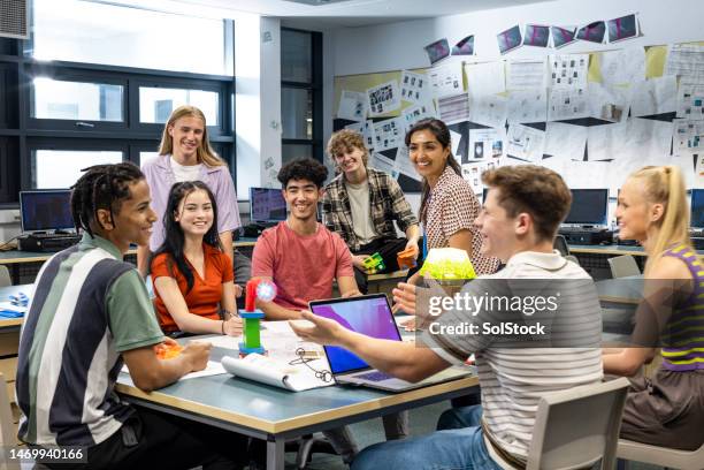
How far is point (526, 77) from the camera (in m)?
7.395
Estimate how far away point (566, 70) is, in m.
7.160
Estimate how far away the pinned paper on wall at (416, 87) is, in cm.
818.0
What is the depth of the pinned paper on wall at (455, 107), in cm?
792.6
